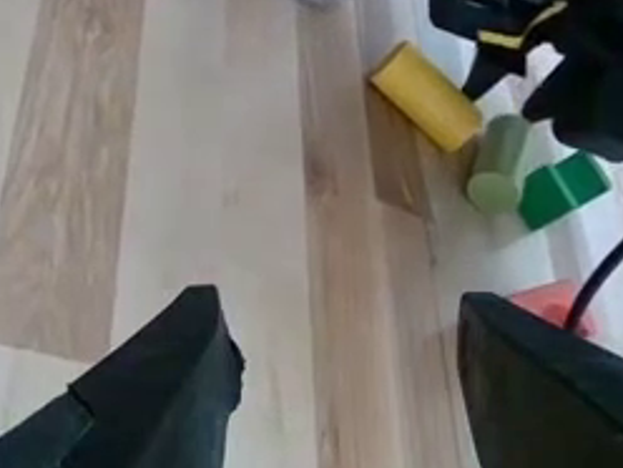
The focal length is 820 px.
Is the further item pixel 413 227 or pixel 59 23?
pixel 413 227

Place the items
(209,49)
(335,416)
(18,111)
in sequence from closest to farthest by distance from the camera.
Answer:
1. (18,111)
2. (335,416)
3. (209,49)

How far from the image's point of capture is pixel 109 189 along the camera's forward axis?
12.18 inches

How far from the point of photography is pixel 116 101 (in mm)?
331

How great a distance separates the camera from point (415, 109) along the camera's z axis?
0.44 m

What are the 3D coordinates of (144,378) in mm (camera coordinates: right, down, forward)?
(-16, 14, 78)

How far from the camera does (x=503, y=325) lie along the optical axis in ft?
0.31

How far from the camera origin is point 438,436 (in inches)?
14.13

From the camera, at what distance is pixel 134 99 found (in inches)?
13.31

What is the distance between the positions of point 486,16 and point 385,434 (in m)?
0.21

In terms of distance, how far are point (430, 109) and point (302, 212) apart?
4.43 inches

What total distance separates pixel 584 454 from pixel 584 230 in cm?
46.5

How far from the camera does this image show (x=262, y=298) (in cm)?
33.2

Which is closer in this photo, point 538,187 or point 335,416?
point 335,416

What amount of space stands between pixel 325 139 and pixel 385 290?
0.08m

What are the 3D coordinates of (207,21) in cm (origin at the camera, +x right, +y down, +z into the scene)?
(-5.1, -10.3, 38.9)

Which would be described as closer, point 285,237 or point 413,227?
point 285,237

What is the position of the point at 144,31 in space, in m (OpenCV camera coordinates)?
(-0.075, -0.091, 0.359)

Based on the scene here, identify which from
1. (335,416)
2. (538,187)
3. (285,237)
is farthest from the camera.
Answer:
(538,187)

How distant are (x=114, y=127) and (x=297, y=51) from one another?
0.13 metres

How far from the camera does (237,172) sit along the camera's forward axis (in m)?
0.36

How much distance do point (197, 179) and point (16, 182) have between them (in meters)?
0.08

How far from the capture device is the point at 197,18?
385 millimetres
